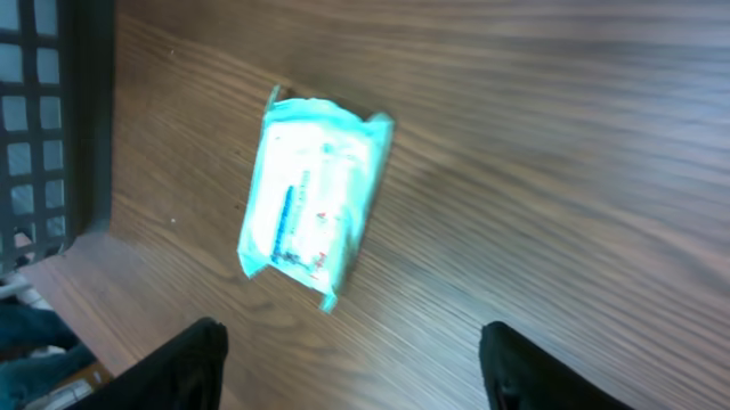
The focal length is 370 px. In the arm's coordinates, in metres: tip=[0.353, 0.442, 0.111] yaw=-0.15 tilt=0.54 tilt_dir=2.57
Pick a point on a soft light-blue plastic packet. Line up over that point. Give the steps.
Soft light-blue plastic packet: at (323, 148)
Where the gripper would land: (469, 228)
Offset right in the picture ~ -0.077 m
Offset up in the picture ~ 0.040 m
Picture right, in the arm's axes = (cos(yaw), sin(yaw)) = (cos(-0.15), sin(-0.15)) = (0.989, -0.149)
Picture up, in the arm's axes = (-sin(yaw), cos(yaw)) = (0.149, 0.989)
Move = offset right * picture right + offset up * picture up = -0.077 * (0.989, -0.149) + 0.040 * (0.149, 0.989) = (-0.070, 0.051) m
Target = tip + move = (0.353, 0.442) + (-0.070, 0.051) = (0.283, 0.493) m
Length of the move = sqrt((-0.070)**2 + 0.051**2) = 0.087 m
Lined up already (within 0.02 m)? 0.087 >= 0.02, so no
